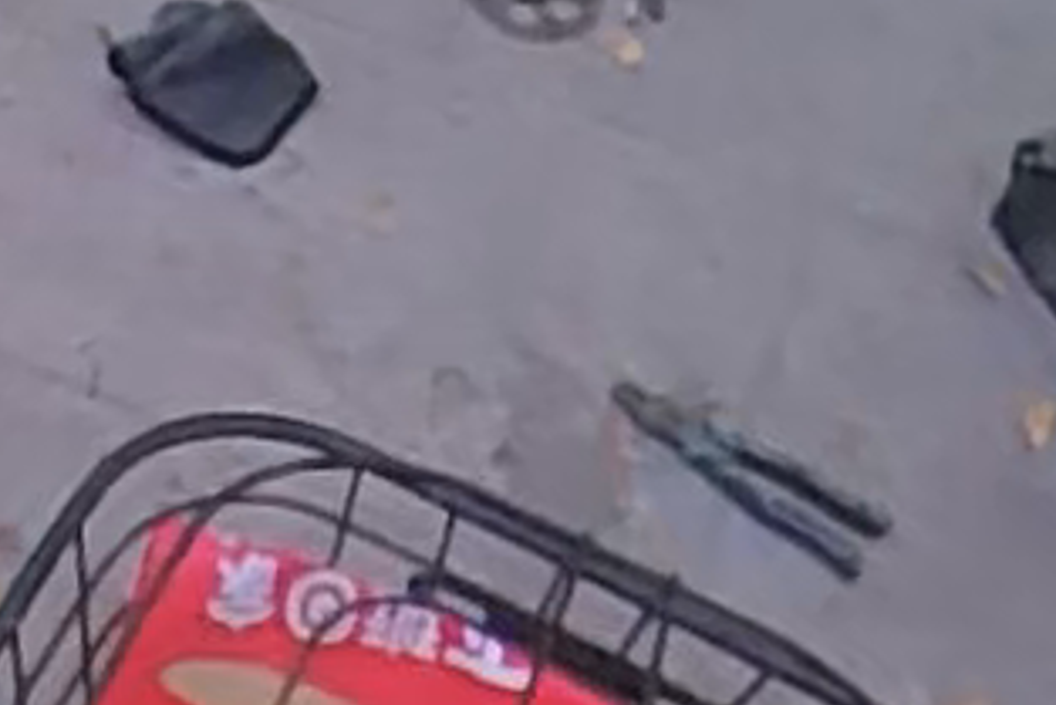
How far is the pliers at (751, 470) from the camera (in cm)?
159.0
